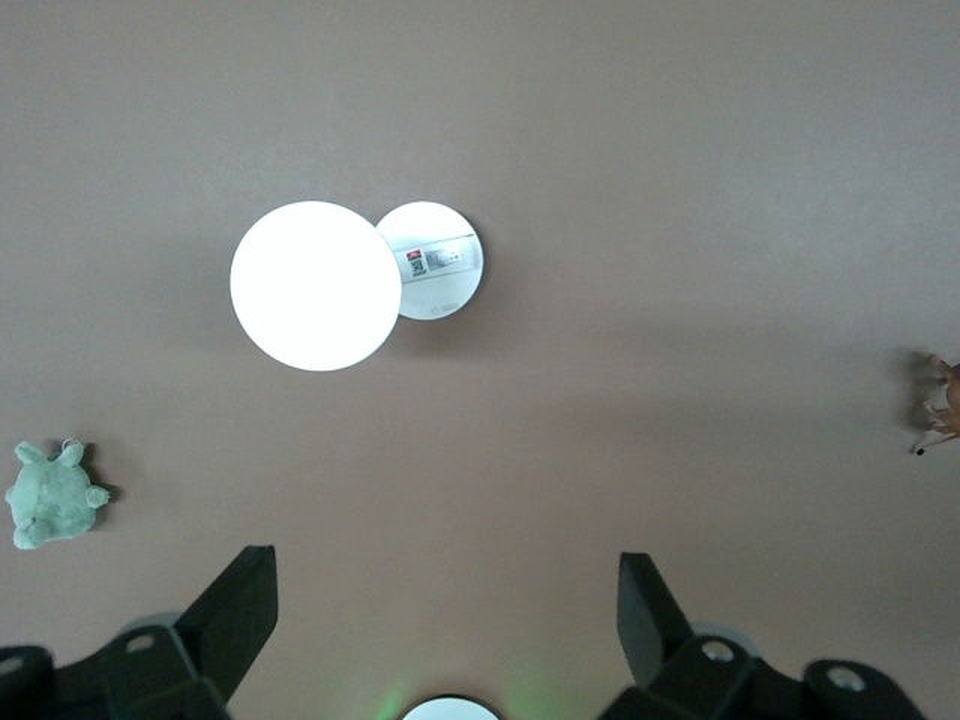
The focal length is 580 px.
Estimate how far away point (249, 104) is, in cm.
59.0
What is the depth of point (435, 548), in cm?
68.4
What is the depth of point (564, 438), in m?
0.65
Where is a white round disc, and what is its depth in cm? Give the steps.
Location: (315, 278)
Endpoints: (256, 226), (376, 346)
Size in pixels = √((376 - 256)² + (346 - 226)²) = 170 px
True size ≈ 11.4 cm
Distance = focal length · true size / size in pixels = 580 · 11.4 / 170 = 38.9 cm
